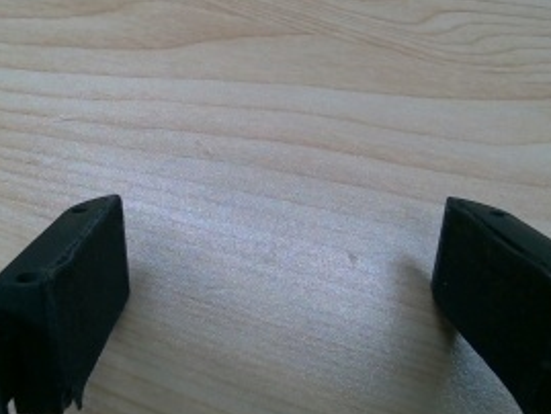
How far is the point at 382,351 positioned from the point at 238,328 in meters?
0.031

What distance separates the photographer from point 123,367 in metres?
0.092

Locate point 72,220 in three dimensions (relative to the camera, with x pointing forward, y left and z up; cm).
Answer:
(7.5, 3.5, -0.2)

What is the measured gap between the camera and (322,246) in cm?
10.9

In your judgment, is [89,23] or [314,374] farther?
[89,23]

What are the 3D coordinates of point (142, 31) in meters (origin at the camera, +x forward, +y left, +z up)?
(0.141, 0.043, 0.057)

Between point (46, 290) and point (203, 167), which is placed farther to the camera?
point (203, 167)

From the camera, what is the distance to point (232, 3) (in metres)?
0.150

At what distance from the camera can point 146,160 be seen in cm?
11.7

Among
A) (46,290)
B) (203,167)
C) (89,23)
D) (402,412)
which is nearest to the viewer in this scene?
(46,290)

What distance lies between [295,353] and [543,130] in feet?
0.314

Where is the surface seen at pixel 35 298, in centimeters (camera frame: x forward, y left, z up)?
(5.8, 3.3, -1.2)

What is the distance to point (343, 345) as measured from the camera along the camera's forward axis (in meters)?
0.098

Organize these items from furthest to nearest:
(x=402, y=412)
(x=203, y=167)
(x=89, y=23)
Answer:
(x=89, y=23) → (x=203, y=167) → (x=402, y=412)

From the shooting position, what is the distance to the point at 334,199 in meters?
0.115

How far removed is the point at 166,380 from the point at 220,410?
0.013 m

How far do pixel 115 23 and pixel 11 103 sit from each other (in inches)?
1.68

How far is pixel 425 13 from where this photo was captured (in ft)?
0.501

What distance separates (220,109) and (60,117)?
45 millimetres

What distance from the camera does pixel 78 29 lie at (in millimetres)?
140

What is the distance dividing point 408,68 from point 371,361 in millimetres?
89

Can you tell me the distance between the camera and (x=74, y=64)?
0.436 feet
